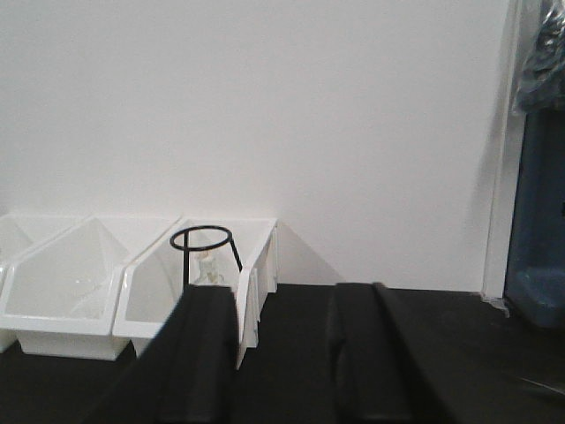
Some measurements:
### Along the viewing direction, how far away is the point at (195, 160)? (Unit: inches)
26.4 inches.

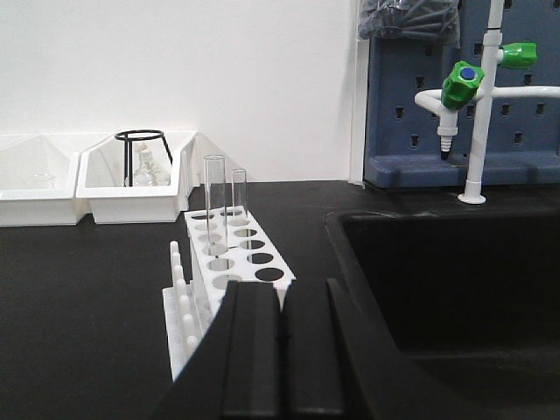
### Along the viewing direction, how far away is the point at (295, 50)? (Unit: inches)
32.3 inches.

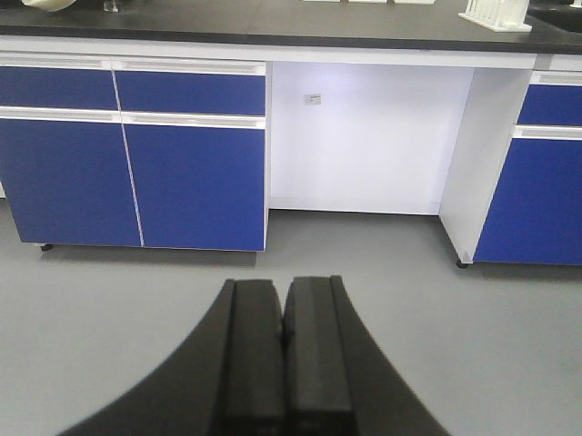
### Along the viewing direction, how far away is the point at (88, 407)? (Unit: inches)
41.0 inches.

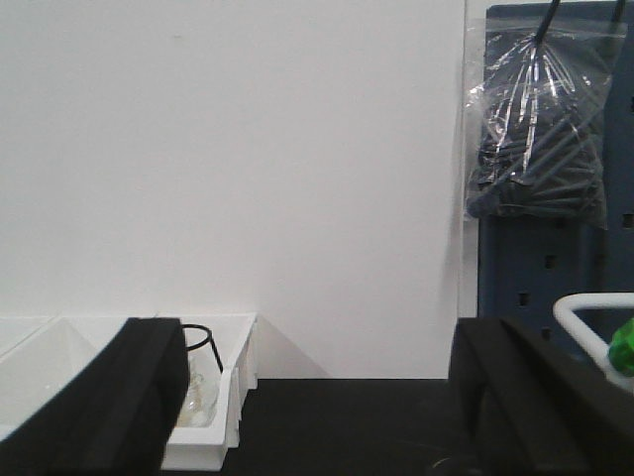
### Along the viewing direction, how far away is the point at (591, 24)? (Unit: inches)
24.4 inches.

